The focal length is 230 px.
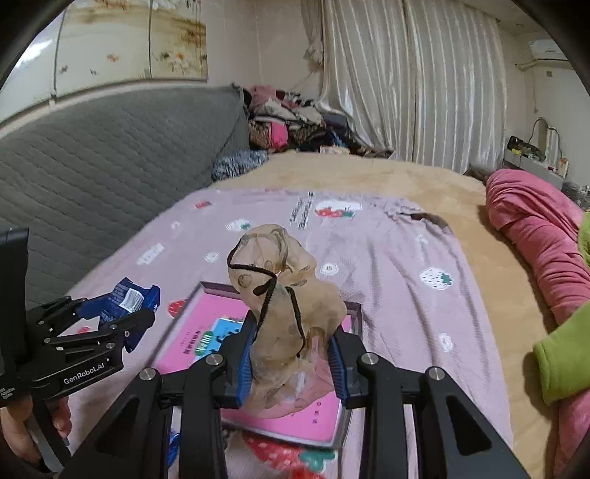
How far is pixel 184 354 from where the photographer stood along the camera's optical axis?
1.052ft

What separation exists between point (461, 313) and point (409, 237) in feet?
0.835

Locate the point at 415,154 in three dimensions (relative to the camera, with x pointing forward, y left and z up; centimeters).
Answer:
(202.5, -132.9, 112.0)

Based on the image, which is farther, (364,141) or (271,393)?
(364,141)

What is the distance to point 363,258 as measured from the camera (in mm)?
468

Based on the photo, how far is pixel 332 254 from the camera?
1.604ft

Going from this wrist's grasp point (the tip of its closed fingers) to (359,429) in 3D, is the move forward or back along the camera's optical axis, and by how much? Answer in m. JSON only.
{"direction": "forward", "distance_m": 0.084}

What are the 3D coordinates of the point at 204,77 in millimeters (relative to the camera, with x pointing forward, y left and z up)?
(1179, 656, 1328)

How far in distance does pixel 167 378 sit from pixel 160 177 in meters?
1.001

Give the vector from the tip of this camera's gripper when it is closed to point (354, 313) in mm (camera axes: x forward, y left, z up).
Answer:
(227, -101, -55)

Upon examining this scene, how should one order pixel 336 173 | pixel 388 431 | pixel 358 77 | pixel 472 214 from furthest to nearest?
1. pixel 358 77
2. pixel 336 173
3. pixel 472 214
4. pixel 388 431

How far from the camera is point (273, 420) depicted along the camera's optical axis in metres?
0.238

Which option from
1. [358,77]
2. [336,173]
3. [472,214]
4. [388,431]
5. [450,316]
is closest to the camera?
[388,431]

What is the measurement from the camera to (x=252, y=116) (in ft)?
5.060

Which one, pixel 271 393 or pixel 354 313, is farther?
pixel 354 313

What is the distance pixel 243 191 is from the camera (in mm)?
844

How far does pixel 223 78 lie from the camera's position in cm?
139.5

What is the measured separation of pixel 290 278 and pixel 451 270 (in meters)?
0.474

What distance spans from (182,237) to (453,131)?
8.912ft

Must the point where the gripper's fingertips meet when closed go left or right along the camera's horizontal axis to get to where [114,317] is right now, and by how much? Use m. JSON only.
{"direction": "left", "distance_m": 0.167}

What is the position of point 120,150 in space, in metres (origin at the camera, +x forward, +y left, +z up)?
(0.601, 0.656, 0.406)

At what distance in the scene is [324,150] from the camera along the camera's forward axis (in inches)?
62.05

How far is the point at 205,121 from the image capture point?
3.463 feet

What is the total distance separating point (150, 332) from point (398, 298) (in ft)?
1.536

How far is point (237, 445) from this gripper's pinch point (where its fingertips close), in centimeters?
23.2

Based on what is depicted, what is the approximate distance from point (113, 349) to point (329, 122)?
222.9cm

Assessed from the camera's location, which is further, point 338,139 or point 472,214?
point 338,139
